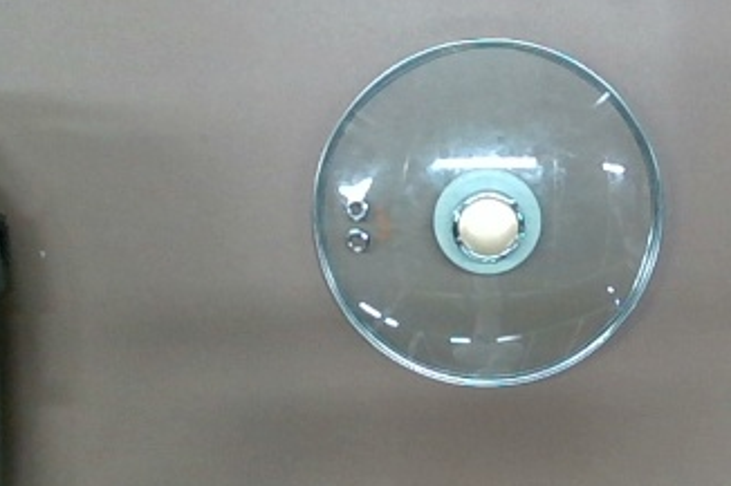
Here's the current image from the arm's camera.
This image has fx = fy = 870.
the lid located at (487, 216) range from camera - 546 mm
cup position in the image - Not found
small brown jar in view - No
